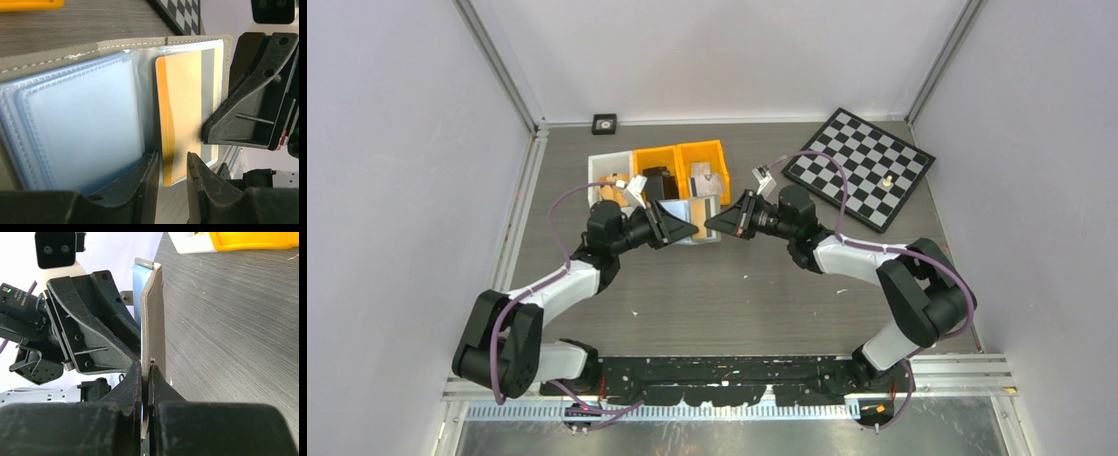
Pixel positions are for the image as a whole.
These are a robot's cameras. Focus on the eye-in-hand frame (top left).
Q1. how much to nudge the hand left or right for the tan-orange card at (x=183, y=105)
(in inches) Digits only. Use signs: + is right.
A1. +0.3

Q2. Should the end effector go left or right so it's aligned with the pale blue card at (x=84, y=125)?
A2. left

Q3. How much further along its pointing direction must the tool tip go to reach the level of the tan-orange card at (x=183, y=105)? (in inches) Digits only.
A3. 0.7

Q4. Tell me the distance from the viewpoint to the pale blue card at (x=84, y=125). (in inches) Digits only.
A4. 3.8

